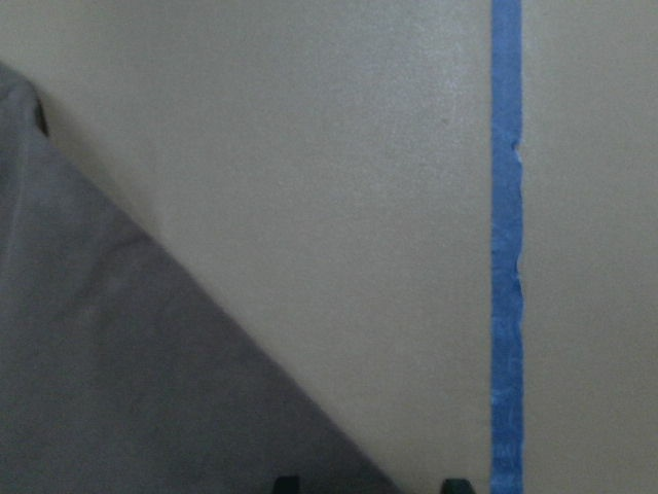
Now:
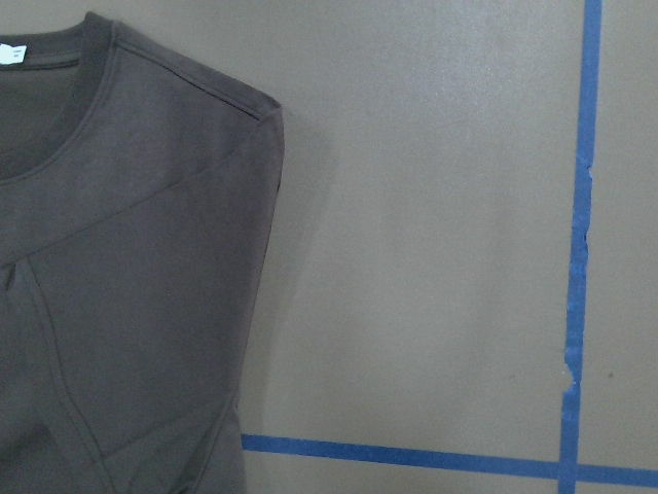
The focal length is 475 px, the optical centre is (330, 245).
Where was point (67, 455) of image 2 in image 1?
out of view
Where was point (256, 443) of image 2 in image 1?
out of view
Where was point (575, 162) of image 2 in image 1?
[491, 137]
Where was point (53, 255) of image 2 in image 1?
out of view
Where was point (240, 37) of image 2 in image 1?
out of view
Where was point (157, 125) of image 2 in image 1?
out of view
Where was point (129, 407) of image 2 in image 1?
out of view
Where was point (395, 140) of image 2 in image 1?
[183, 112]
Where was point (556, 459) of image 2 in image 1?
out of view
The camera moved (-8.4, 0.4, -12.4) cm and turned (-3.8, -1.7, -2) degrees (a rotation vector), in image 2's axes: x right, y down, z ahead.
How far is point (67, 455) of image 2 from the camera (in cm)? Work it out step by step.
Match in image 1: out of view, so can't triangulate
Estimated depth ~ 29.2 cm
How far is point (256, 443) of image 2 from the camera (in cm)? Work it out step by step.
Match in image 1: out of view, so can't triangulate
Estimated depth ~ 28.7 cm
